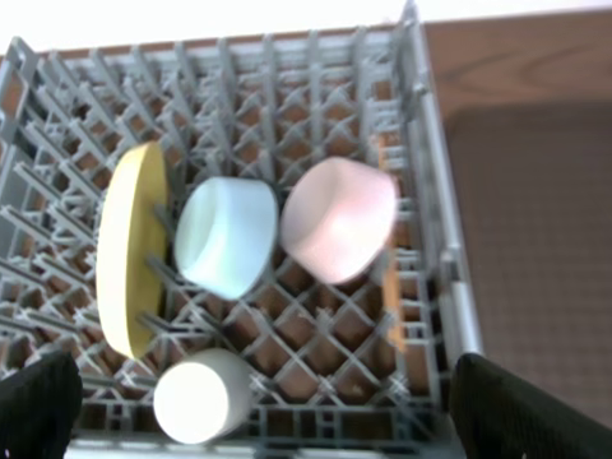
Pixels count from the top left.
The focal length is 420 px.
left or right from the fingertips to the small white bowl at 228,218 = left
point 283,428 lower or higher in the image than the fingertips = lower
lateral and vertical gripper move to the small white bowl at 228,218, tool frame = left: 2.5 centimetres and down: 7.1 centimetres
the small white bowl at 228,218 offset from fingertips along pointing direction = 24.3 centimetres
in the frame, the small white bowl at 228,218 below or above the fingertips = above
